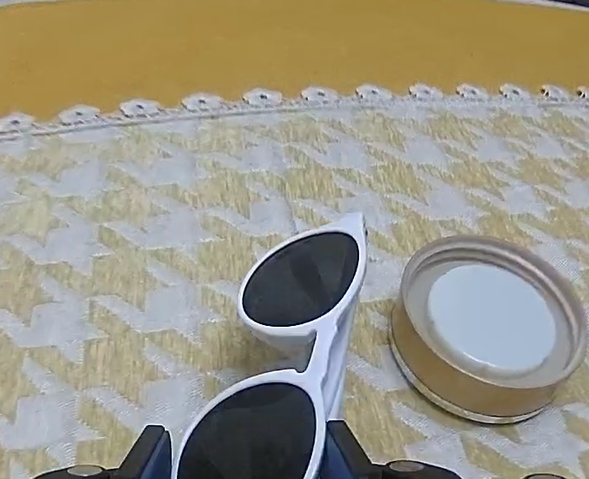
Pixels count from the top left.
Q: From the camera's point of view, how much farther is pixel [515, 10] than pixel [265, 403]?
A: 38.5 cm
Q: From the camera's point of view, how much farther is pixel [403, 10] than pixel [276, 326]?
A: 31.1 cm
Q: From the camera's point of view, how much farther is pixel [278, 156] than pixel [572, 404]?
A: 9.3 cm
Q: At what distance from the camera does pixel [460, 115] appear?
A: 38.2 cm
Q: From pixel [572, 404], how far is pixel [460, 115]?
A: 20.4 cm
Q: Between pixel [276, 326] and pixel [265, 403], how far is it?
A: 3.1 cm
